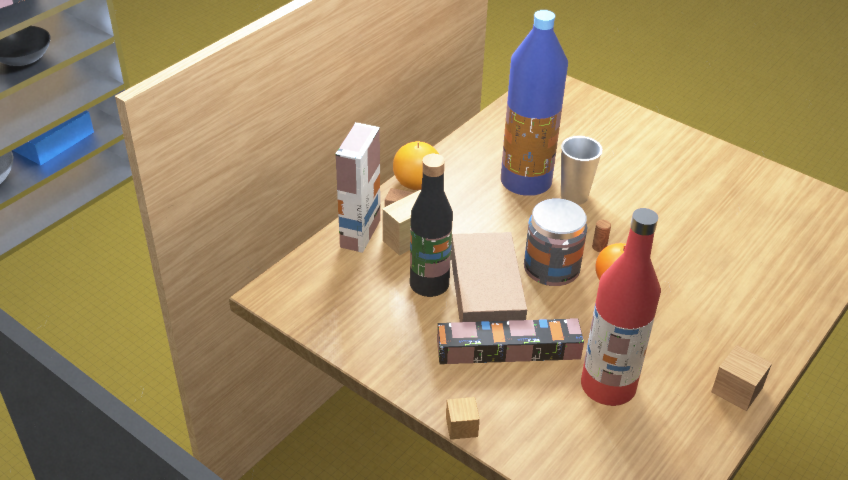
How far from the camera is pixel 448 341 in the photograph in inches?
54.49

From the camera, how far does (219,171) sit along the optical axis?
5.178 ft

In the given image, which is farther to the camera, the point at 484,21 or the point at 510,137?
the point at 484,21

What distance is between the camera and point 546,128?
1594 millimetres

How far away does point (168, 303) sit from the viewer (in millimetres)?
1619

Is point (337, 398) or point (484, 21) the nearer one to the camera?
point (484, 21)

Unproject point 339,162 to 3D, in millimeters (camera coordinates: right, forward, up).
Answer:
(-122, 1462, 112)

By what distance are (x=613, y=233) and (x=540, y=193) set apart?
146 mm

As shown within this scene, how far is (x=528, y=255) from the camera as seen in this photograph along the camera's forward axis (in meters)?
1.510

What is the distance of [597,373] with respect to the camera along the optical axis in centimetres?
132.5

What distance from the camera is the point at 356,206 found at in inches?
59.36

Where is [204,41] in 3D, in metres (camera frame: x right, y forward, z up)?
(-0.715, 3.292, 0.646)

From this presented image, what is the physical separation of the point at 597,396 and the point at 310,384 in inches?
35.19

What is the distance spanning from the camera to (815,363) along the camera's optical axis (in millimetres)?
2304

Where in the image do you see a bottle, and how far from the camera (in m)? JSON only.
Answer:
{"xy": [431, 232], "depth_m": 1.414}

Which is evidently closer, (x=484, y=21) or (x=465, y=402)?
(x=465, y=402)

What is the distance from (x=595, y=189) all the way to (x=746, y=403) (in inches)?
19.15

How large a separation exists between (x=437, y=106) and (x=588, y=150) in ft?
1.524
